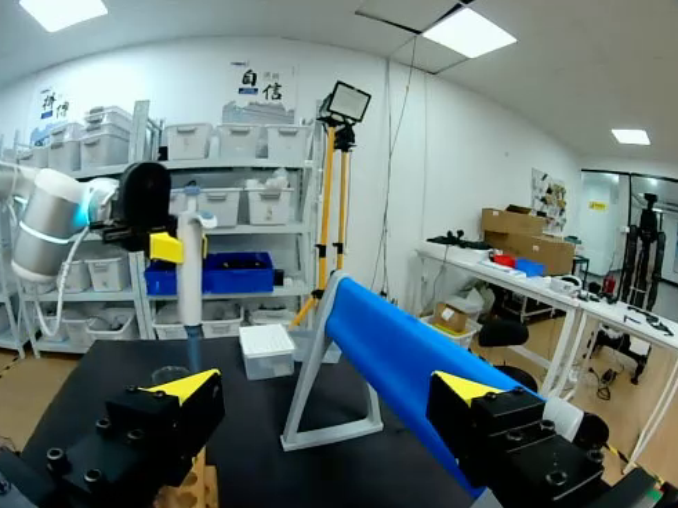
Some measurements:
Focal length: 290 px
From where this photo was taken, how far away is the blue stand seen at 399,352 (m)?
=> 0.21 meters
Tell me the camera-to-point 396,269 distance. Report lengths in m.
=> 2.82 meters
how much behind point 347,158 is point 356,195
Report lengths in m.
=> 0.45 meters
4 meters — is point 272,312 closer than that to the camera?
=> Yes
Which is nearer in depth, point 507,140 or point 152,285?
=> Point 152,285
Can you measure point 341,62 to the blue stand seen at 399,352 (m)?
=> 2.77 meters
